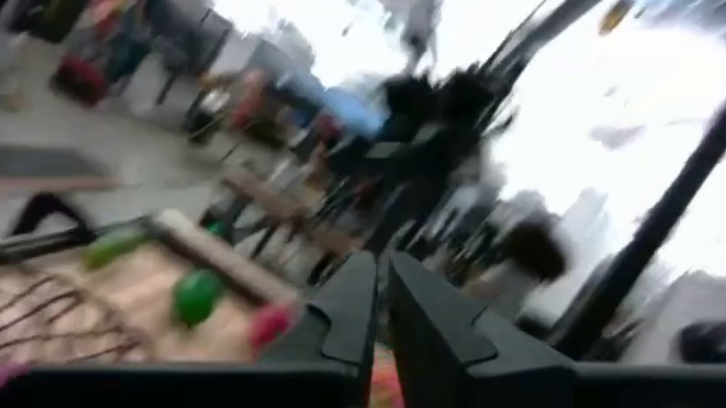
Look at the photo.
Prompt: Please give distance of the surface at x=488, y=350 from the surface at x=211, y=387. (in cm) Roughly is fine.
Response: 4

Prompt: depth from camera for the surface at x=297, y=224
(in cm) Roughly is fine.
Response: 188

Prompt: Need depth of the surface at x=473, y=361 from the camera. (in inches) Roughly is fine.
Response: 2

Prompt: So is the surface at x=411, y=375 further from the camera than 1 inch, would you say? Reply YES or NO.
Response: YES

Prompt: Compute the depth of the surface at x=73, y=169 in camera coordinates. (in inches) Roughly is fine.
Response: 127

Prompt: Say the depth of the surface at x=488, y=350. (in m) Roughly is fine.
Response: 0.06

